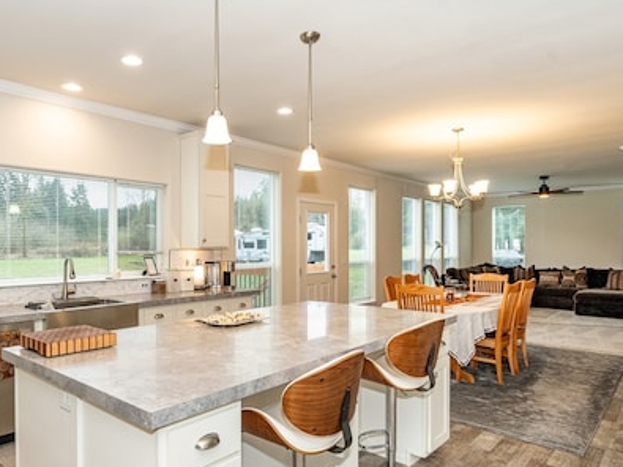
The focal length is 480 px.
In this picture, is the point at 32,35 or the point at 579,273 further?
the point at 579,273

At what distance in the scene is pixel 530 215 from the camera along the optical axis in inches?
484

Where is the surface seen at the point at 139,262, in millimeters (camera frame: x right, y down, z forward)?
(-1735, 294, 4617)

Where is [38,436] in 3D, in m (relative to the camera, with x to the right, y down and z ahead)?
(-1.10, 0.82, 1.79)

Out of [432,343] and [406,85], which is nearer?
[432,343]

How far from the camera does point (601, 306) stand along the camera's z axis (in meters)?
9.23

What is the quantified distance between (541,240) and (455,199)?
23.5 ft

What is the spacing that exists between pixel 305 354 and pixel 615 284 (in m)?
9.78

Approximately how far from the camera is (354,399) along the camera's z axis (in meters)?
1.88

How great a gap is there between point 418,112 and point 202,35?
260cm

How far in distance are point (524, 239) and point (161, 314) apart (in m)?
10.6

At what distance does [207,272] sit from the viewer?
5.03 m

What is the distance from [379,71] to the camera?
3676mm

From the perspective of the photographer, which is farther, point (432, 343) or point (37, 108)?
point (37, 108)

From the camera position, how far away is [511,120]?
17.3 ft

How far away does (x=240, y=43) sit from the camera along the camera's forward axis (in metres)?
3.07

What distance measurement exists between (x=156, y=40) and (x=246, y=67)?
73cm

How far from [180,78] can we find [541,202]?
1064 cm

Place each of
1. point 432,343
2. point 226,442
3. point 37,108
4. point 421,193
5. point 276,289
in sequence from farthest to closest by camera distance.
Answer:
point 421,193 → point 276,289 → point 37,108 → point 432,343 → point 226,442

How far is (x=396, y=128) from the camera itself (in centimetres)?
550

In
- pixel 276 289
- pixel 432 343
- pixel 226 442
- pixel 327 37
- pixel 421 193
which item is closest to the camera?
pixel 226 442

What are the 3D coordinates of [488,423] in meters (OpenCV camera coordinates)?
(1.31, 1.43, 3.74)

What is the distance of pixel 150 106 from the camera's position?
14.2ft
